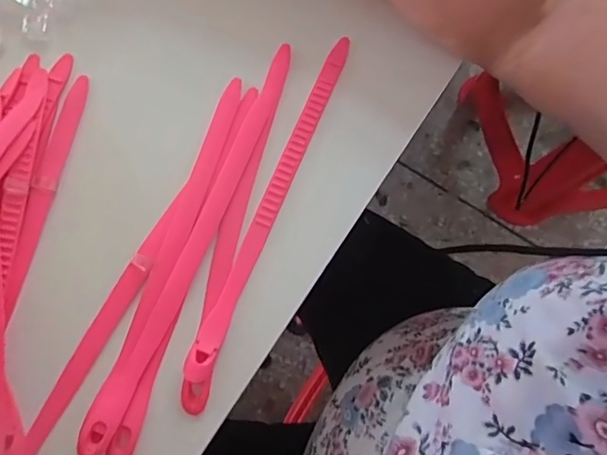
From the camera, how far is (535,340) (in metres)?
0.229

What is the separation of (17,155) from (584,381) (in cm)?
30.8

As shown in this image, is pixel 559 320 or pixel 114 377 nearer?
pixel 559 320

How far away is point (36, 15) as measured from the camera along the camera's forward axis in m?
0.313

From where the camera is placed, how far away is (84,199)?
32.0 centimetres

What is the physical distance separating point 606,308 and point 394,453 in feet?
0.384

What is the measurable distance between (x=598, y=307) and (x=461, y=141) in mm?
993

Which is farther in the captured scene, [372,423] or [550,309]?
[372,423]

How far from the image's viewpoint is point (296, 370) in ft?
3.371

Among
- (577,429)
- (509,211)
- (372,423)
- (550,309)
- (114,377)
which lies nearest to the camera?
(577,429)

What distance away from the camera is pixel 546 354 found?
0.736 feet

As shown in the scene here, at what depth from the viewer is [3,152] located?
27.7cm

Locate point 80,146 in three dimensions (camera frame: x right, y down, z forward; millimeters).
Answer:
(-147, -53, 323)

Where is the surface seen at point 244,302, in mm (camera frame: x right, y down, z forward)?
(-33, 42, 281)

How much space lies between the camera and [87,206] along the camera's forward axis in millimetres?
322

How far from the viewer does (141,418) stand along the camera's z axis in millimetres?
263

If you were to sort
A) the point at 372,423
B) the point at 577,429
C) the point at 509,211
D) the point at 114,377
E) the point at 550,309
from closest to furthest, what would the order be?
the point at 577,429
the point at 550,309
the point at 114,377
the point at 372,423
the point at 509,211

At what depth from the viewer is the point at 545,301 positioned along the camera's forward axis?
23.9 centimetres

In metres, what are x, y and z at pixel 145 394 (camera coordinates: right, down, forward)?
(-0.085, 0.089, 0.268)

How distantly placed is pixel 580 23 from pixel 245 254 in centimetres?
21.5

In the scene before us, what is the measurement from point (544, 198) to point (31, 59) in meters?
0.997

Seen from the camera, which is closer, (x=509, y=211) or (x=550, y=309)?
(x=550, y=309)

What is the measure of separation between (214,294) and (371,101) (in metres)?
0.154
